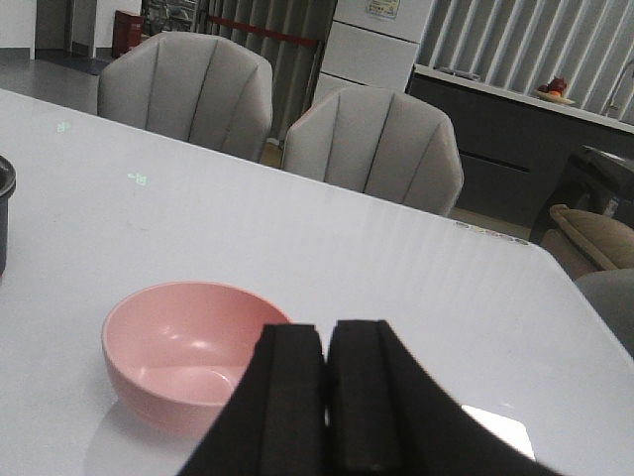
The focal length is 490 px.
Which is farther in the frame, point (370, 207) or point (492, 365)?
point (370, 207)

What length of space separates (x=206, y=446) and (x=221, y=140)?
1369 mm

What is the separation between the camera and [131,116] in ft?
4.470

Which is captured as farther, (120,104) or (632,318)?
(120,104)

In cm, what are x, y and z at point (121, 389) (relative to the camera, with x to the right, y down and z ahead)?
(-11.7, 9.9, 29.9)

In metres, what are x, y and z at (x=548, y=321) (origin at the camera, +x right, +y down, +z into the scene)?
(0.302, 0.123, 0.634)

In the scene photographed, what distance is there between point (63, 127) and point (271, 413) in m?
0.881

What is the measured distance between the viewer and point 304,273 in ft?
1.905

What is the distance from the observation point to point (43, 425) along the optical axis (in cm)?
30.6

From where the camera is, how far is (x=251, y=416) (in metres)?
0.083

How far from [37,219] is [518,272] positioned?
26.24 inches

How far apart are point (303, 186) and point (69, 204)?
15.78 inches

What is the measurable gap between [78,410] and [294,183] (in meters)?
0.599

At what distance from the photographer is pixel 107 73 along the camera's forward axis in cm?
129.7

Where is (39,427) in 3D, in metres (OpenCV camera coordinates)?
(-0.170, 0.124, 0.304)

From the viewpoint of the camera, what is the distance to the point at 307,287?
1.814 ft

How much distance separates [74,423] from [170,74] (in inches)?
48.44

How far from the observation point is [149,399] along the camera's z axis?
0.940ft

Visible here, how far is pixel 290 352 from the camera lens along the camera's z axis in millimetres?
100

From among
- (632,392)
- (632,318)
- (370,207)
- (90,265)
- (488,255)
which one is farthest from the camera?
(370,207)

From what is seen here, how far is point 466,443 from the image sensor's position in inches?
2.99

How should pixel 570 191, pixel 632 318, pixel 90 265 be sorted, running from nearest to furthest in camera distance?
pixel 90 265, pixel 632 318, pixel 570 191

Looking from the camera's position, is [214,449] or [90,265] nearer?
[214,449]
